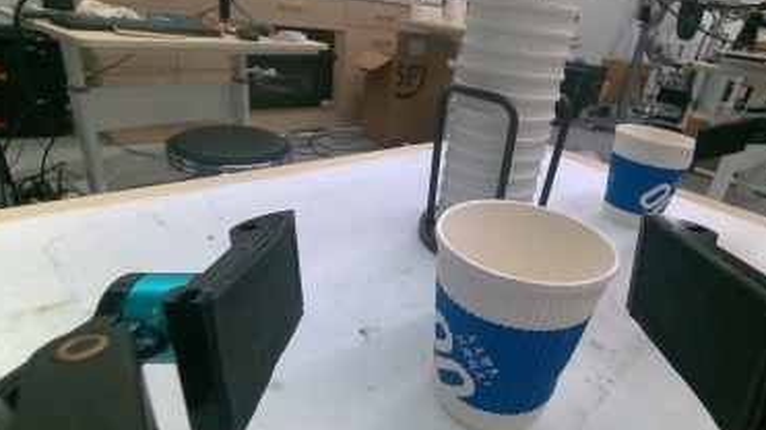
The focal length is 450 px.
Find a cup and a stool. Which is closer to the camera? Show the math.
Cup: at (527, 263), depth ≈ 22.5 cm
Stool: at (217, 149), depth ≈ 114.3 cm
Compare the depths: 22.5 < 114.3
Closer: cup
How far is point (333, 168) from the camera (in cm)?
50.6
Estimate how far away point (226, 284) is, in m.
0.068
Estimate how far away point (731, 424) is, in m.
0.076
